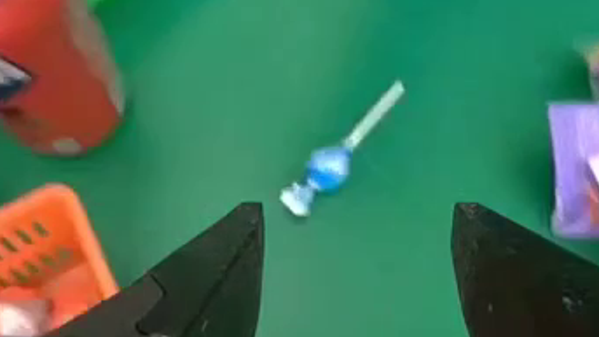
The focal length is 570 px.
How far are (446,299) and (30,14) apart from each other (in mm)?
221

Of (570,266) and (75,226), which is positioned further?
(75,226)

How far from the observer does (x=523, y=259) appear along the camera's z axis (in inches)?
3.14

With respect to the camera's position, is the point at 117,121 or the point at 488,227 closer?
the point at 488,227

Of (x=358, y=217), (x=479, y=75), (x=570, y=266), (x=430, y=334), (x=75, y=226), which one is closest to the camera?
(x=570, y=266)

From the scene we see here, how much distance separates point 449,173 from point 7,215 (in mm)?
214

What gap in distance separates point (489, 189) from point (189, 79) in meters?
0.177

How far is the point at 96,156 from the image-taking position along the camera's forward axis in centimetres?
30.3

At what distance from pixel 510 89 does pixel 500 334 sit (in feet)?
0.879

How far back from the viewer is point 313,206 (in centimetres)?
29.5

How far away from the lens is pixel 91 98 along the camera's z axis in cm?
27.2

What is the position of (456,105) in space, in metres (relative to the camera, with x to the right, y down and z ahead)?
(0.089, -0.036, 0.322)

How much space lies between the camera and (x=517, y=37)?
13.53 inches

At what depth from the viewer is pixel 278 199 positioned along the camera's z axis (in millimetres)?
296

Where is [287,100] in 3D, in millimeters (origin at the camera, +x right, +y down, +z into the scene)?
(-7, -39, 321)

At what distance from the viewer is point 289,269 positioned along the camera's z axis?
0.921 feet

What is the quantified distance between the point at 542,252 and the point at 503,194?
22.9 centimetres

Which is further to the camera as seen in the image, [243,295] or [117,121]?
[117,121]

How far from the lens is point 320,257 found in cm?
28.4

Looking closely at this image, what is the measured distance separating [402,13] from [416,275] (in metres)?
0.164

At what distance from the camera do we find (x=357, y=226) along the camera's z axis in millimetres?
291

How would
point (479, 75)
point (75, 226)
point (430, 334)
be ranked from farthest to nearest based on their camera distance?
point (479, 75)
point (430, 334)
point (75, 226)

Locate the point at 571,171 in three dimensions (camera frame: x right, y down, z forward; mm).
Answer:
(135, 1, 283)
